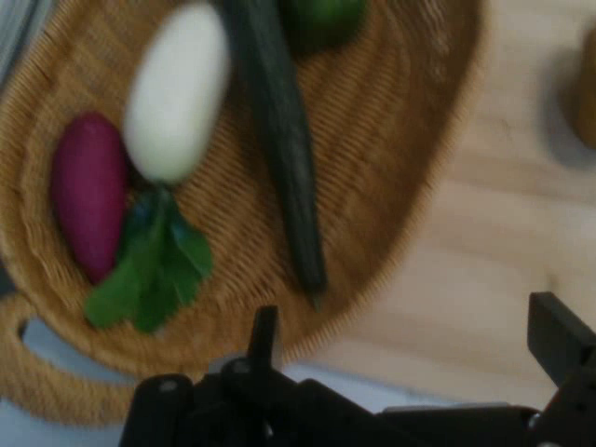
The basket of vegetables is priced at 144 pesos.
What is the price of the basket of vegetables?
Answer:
144 pesos
Tell me the distance from the camera to the magenta vegetable at (89, 200). Give it in m. Format: JSON
Answer:
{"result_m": 0.358}
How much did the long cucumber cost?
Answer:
I can't tell its cost from the photo.
What's the z-distance of the long dark cucumber at (279, 140) from the camera (m)? Format: JSON
Answer:
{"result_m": 0.361}
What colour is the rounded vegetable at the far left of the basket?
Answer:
Purplish magenta
what depth is the basket at (372, 195) at
Give it in m. Format: JSON
Answer:
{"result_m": 0.386}
Looking at this photo, what's the depth of pixel (45, 237) (m)? Format: JSON
Answer:
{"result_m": 0.370}
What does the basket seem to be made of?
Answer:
It looks like woven wicker or a similar material.
